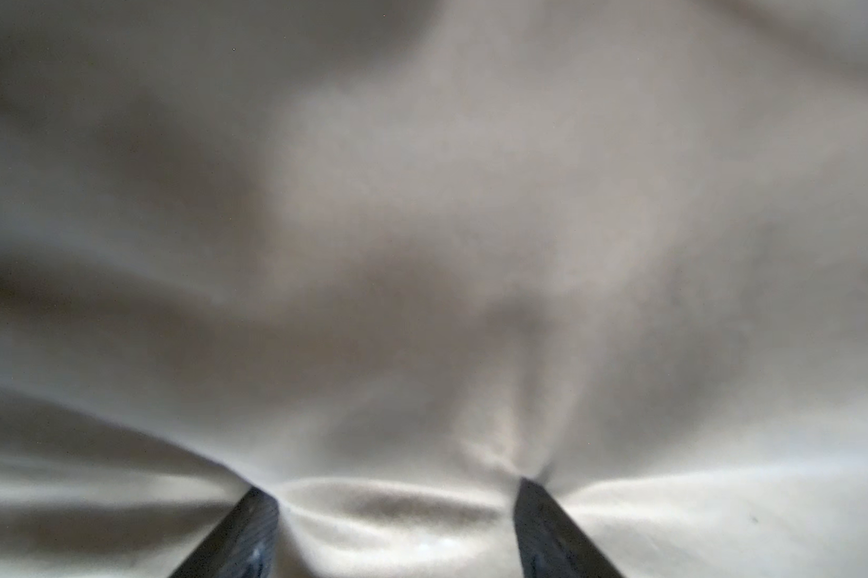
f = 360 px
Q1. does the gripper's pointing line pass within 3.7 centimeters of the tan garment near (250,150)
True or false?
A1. False

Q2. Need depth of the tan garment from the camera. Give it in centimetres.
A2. About 6.2 centimeters

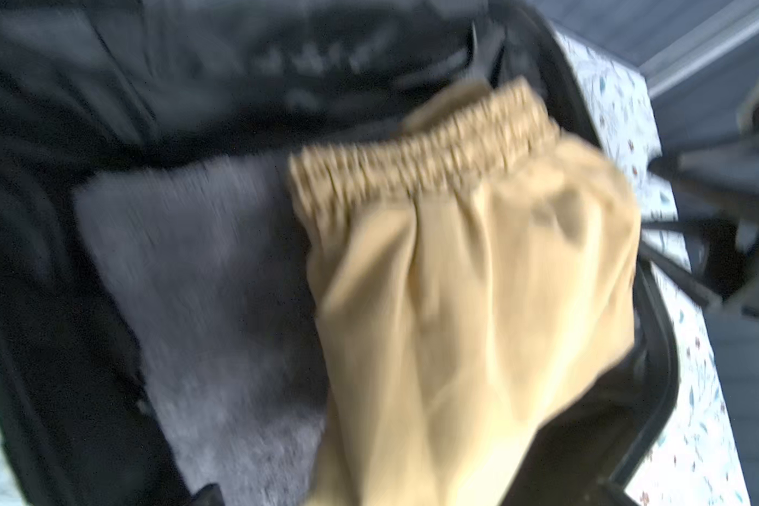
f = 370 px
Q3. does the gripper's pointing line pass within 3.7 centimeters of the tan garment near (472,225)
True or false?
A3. False

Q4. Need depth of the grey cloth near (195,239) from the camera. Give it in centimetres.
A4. About 17.1 centimeters

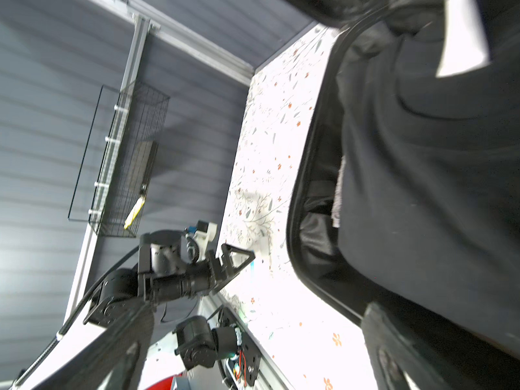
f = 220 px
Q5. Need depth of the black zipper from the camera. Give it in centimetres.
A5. About 26.4 centimeters

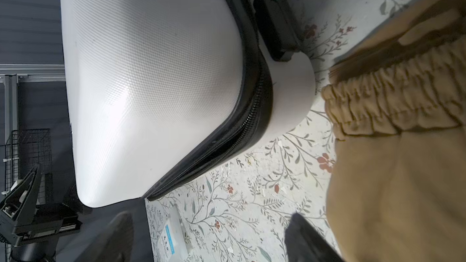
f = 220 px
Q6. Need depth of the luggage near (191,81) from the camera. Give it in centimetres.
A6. About 12.0 centimeters

